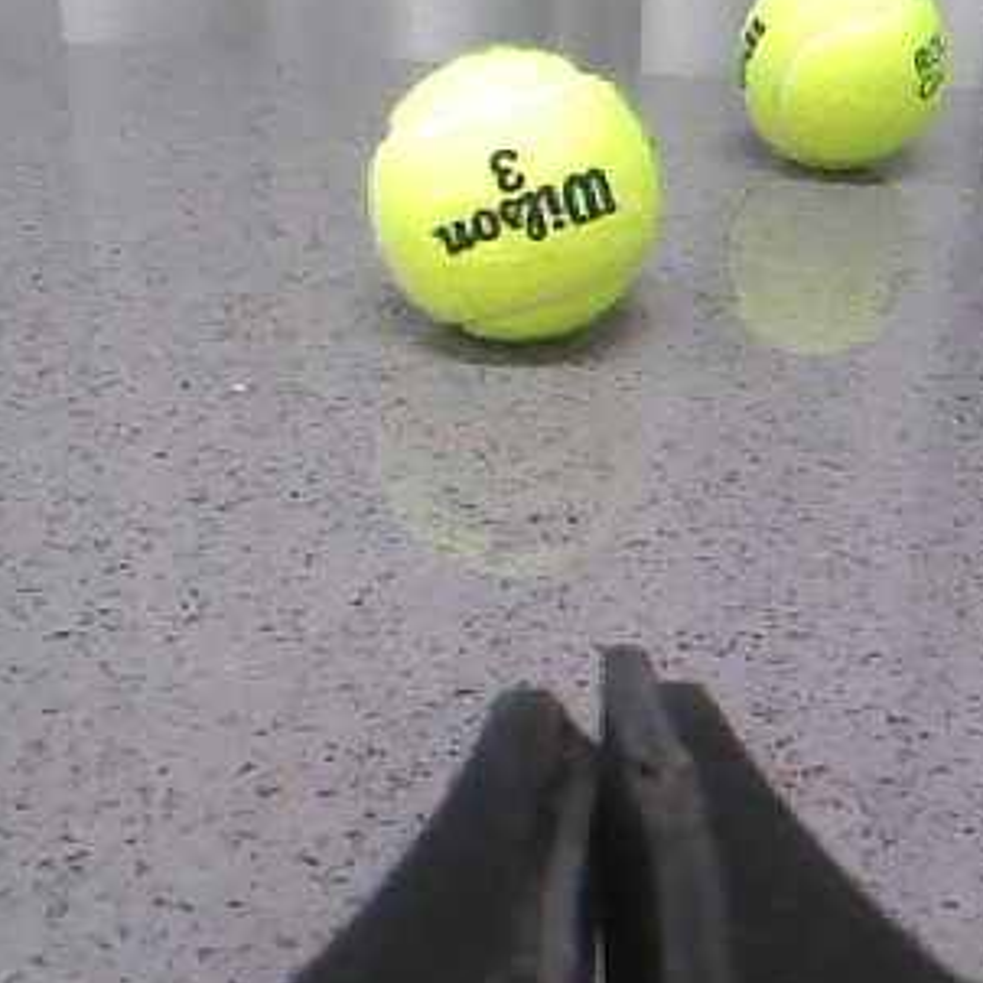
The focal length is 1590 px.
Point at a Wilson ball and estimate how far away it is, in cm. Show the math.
Pixel: (515, 193)
Endpoints: (384, 137), (645, 254)
Span in the image = sqrt((645 - 384)^2 + (254 - 137)^2) = 286 px
True span ≈ 6.8 cm
Depth = focal length * true span / span in the image = 1590 * 6.8 / 286 = 37.8 cm
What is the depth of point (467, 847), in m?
0.091
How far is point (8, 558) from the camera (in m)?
0.297
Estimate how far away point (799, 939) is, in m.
0.079
